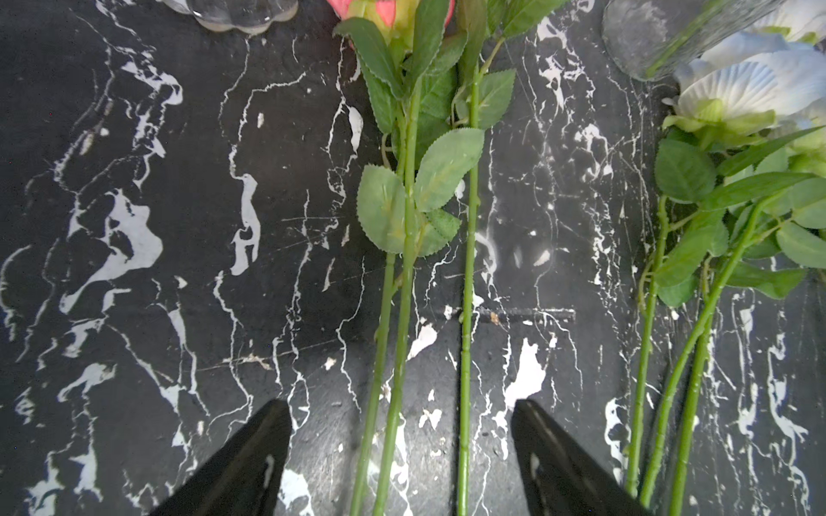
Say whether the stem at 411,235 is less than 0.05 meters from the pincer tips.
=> Nope
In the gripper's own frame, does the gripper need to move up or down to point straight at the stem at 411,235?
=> Up
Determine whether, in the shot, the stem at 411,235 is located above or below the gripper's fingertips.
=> Above
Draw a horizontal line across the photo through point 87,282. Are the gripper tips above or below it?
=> Below
